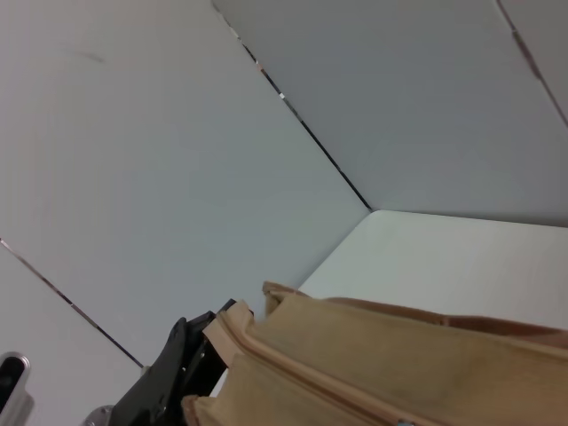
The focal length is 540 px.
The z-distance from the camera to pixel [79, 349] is 71.1 centimeters.
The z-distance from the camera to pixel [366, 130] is 68.0 centimeters.
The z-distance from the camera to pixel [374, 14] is 50.3 centimeters.
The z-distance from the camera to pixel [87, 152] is 69.0 centimeters.
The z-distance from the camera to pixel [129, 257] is 72.5 centimeters.
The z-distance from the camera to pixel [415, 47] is 49.7 centimeters.
